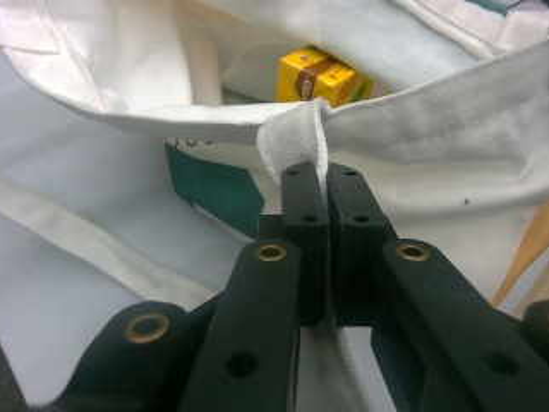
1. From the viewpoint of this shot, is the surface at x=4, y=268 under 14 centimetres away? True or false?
false
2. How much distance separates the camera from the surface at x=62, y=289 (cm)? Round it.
24 centimetres
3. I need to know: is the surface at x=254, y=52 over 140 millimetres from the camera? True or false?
true
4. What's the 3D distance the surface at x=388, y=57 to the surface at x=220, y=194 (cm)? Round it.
13 centimetres
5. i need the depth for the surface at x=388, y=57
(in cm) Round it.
22 centimetres
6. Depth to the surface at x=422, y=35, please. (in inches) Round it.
9 inches
